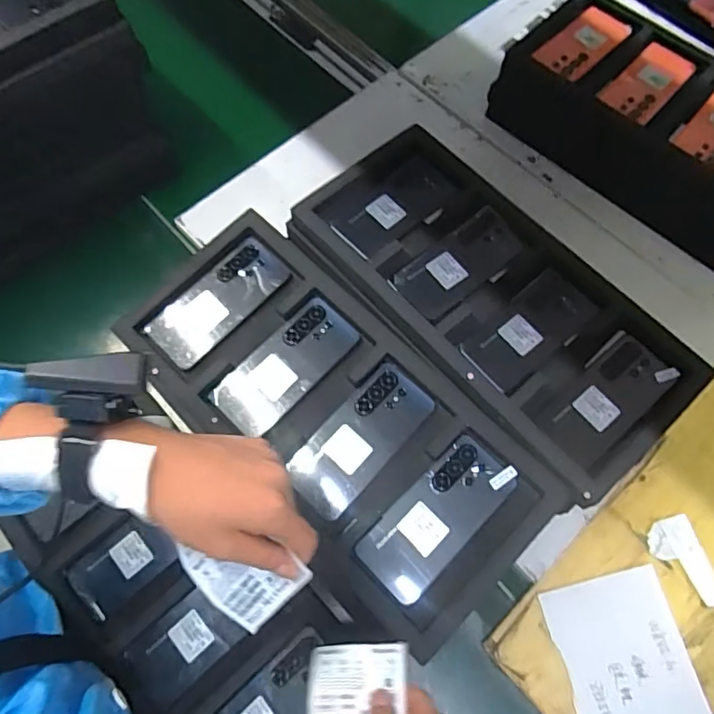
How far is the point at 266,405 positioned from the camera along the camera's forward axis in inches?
23.07

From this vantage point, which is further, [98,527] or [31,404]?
[98,527]

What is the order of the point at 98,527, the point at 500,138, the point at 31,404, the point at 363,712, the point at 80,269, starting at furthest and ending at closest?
1. the point at 500,138
2. the point at 80,269
3. the point at 98,527
4. the point at 363,712
5. the point at 31,404

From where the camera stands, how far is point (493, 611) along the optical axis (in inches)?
24.59

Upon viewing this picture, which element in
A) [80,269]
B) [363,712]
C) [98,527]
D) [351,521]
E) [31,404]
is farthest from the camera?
[80,269]

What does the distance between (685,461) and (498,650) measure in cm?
34.1

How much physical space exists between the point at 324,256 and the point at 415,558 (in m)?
0.358

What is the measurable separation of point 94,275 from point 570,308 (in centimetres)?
65.7

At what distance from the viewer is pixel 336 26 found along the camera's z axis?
1.018 m

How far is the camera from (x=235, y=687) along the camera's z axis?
57.3 cm

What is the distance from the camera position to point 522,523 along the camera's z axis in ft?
1.741

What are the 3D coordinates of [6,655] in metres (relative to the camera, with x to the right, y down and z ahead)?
(-0.263, 0.224, 0.401)

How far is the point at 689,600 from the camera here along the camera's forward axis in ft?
2.050

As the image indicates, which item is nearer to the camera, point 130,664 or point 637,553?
point 130,664

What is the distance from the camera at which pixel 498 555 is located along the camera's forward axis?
0.523 m

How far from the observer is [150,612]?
597 millimetres

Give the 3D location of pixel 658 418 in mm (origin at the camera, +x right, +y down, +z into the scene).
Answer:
(327, 67, 580)

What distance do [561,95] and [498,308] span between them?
390 mm

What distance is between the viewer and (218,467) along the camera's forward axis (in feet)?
1.175

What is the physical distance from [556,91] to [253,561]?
0.773 metres

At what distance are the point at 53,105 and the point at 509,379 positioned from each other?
633mm

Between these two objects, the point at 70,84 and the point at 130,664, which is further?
the point at 70,84

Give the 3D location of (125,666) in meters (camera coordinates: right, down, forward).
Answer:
(-0.247, 0.331, 0.571)
